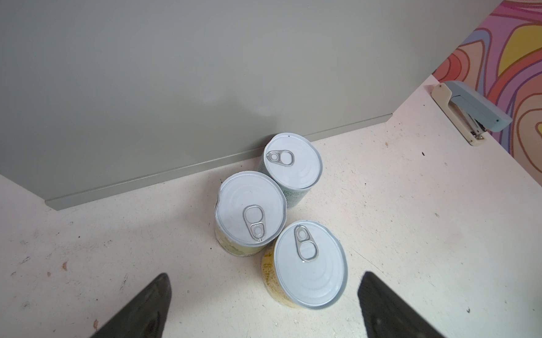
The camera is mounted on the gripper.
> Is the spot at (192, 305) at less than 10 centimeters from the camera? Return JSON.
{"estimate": false}
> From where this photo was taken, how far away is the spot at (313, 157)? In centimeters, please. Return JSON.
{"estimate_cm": 25.9}
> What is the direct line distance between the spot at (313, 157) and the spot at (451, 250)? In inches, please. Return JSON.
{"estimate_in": 10.3}
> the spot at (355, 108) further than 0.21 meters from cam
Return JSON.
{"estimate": true}
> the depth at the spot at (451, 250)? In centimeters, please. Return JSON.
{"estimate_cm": 32.0}
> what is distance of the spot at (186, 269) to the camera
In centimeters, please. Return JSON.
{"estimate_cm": 22.2}
